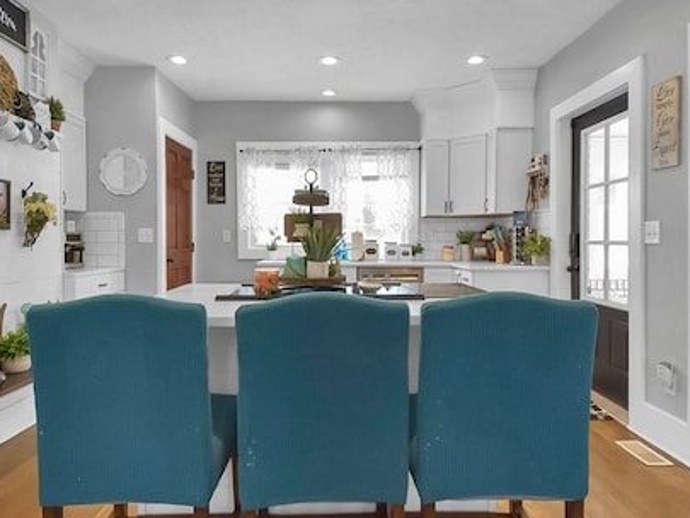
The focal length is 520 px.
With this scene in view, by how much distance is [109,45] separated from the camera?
3.88 meters

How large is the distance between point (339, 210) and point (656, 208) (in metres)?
3.13

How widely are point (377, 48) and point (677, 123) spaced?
6.99 feet

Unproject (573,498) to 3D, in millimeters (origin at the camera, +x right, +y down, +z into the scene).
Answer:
(608, 638, 1411)

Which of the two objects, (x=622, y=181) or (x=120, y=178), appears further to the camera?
(x=120, y=178)

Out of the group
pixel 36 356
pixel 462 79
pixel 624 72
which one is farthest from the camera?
pixel 462 79

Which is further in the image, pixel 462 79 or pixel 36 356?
pixel 462 79

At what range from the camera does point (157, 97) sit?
14.5 ft

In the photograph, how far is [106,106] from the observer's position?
4371 mm

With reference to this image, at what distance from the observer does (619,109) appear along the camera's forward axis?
11.4ft

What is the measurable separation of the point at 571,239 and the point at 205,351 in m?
3.52

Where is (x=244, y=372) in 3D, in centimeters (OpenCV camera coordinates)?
(-26, 29, 133)

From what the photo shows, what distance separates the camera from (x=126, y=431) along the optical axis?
1356 millimetres

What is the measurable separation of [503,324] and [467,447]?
1.13ft

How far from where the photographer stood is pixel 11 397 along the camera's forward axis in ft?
9.44

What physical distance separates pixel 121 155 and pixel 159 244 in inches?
31.9

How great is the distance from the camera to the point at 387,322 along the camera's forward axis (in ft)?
4.29

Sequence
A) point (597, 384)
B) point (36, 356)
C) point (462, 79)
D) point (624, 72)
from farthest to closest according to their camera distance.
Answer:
point (462, 79) > point (597, 384) > point (624, 72) > point (36, 356)

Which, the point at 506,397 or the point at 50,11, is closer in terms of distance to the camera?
the point at 506,397

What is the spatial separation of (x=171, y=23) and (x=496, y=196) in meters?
3.04

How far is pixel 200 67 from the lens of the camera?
4.38 meters

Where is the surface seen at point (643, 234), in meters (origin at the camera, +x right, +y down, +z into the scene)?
(1.72, -0.14, 3.05)

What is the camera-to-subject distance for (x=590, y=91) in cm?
360
